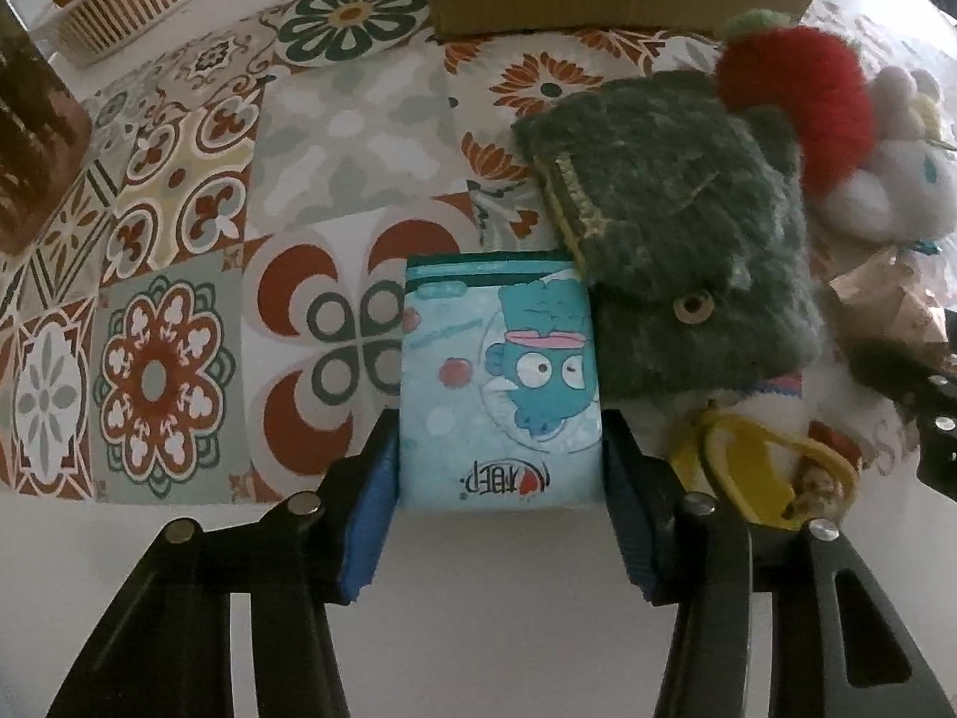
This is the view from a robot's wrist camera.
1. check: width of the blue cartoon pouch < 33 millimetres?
No.
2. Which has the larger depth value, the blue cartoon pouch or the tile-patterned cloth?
The tile-patterned cloth.
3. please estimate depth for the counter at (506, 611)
113 millimetres.
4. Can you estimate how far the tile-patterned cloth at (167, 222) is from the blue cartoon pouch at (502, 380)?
172 millimetres.
